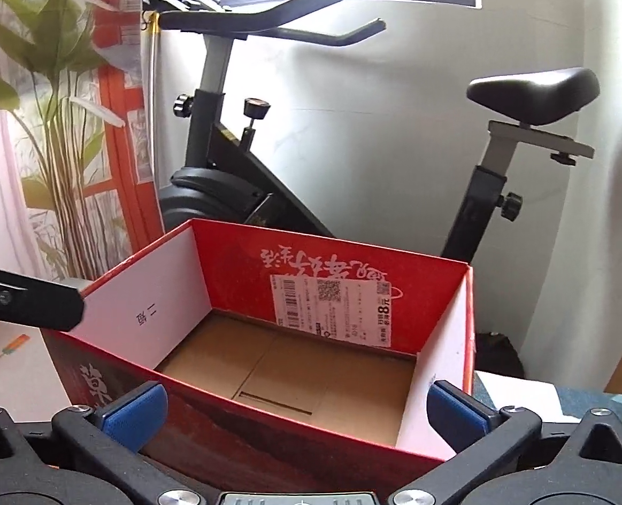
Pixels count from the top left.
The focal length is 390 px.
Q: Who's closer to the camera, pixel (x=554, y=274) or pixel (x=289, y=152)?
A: Pixel (x=554, y=274) is nearer.
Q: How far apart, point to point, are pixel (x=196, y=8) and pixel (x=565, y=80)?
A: Roughly 665 millimetres in a straight line.
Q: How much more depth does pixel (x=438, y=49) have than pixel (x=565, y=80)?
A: 368 millimetres more distance.
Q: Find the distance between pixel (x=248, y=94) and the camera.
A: Depth: 1055 millimetres.
